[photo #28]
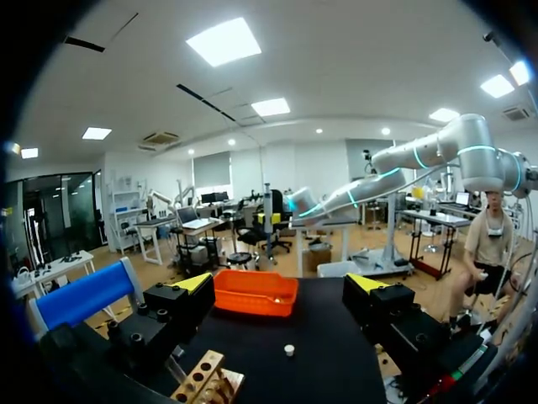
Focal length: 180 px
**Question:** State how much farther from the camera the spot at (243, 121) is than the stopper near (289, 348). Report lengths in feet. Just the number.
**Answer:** 10.3

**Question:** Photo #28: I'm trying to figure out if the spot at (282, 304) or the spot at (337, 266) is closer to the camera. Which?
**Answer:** spot at (282, 304)

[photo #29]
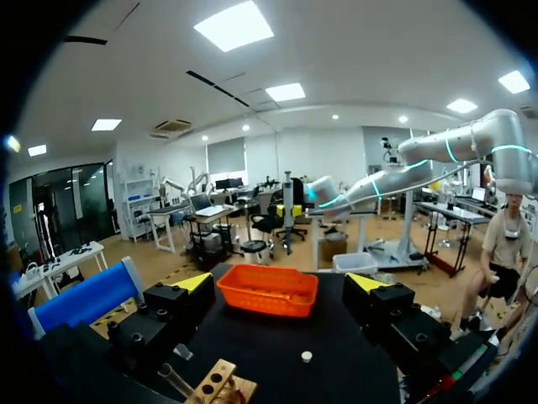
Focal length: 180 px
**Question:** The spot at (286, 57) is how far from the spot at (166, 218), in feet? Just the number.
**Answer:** 10.1

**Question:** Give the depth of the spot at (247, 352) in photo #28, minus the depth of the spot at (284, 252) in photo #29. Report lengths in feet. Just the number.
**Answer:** -7.5

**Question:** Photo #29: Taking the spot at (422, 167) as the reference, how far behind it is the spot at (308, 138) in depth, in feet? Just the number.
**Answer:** 14.4

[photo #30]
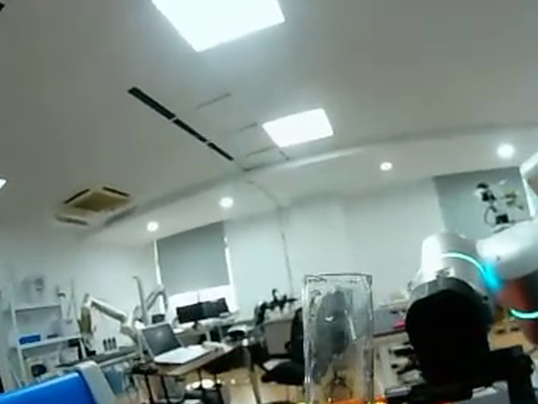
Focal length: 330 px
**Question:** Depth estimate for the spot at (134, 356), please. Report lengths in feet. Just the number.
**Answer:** 9.0

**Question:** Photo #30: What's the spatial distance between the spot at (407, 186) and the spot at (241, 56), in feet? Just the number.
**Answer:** 12.6

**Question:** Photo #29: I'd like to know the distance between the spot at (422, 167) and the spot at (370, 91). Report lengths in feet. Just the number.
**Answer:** 9.9

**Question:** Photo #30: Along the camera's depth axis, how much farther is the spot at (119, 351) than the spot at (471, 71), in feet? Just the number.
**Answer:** 1.9

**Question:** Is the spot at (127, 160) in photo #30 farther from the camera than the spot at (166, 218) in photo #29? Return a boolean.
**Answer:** true

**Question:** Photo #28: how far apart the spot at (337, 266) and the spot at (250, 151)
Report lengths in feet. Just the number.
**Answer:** 15.3

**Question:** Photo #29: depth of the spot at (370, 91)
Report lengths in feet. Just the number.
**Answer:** 7.8

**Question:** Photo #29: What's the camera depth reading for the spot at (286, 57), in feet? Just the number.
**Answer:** 5.2

